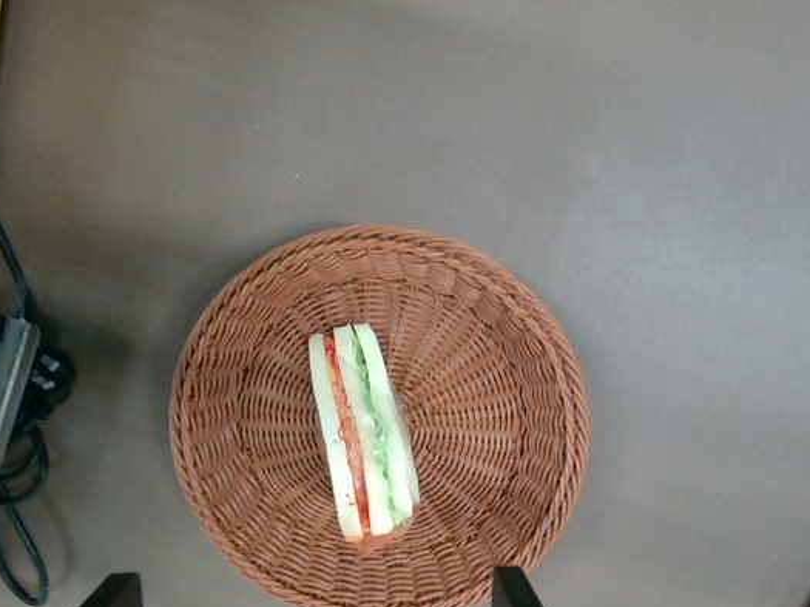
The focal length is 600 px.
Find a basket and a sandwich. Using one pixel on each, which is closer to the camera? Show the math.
Basket: pixel (526, 464), depth ≈ 45.2 cm
Sandwich: pixel (363, 430), depth ≈ 37.8 cm
Depths: 37.8 < 45.2
Closer to the camera: sandwich
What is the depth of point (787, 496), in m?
0.465
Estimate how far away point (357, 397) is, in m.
0.390
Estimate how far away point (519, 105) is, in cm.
41.3
